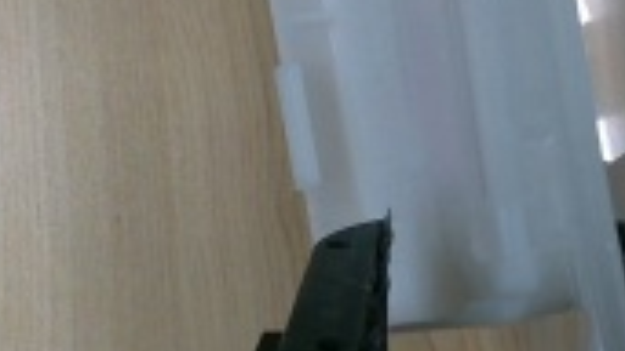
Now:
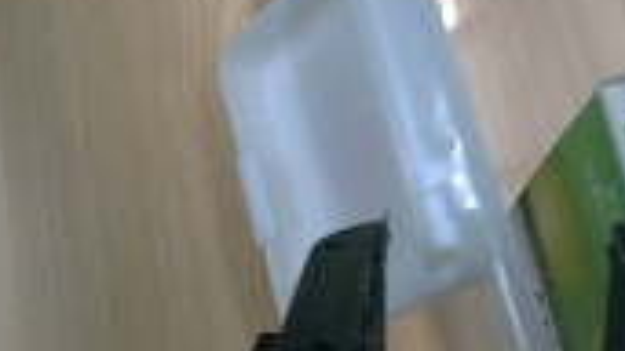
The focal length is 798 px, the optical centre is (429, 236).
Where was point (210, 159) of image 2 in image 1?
[243, 40]
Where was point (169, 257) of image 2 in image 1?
[185, 161]
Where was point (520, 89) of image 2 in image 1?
out of view
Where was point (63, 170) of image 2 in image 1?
[65, 37]
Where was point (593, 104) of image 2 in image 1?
out of view
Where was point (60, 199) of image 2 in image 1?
[59, 74]
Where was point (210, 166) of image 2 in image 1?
[242, 49]
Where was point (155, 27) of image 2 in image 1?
out of view
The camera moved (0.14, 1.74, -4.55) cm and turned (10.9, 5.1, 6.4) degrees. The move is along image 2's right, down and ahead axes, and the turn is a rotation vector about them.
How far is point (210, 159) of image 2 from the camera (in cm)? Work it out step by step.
Same point in image 1: (243, 40)
Lens distortion: small
Without the rotation = (243, 40) rotated by (-10.9, -5.1, -6.4) degrees = (160, 218)
Shift in y = 218 - 159 = 59 px
Pixels from centre = 218 - 236 = -18 px
Depth = (focal length * move down - pixels from centre * move ahead) / shift = (798 * 1.74 - (-18) * (-4.55)) / 59 = (1388.52 - 81.9) / 59 = 1306.62 / 59 = 22.1 cm
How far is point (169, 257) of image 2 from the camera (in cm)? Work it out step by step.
Same point in image 1: (185, 161)
Lens distortion: small
Without the rotation = (185, 161) rotated by (-10.9, -5.1, -6.4) degrees = (105, 346)
Shift in y = 346 - 257 = 89 px
Pixels from centre = 346 - 236 = 110 px
Depth = (focal length * move down - pixels from centre * move ahead) / shift = (798 * 1.74 - 110 * (-4.55)) / 89 = (1388.52 - (-500.5)) / 89 = 1889.02 / 89 = 21.2 cm
